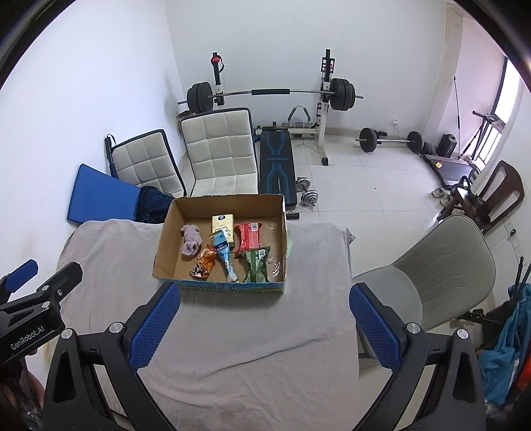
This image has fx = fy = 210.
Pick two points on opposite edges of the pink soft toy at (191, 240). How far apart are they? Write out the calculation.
Actual size ≈ 10.0 cm
Edges: (191, 224), (191, 258)
Size in the image = 258 − 224 = 34 px
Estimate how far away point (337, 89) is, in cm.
134.9
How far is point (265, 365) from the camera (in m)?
0.404
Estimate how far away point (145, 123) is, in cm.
121.1
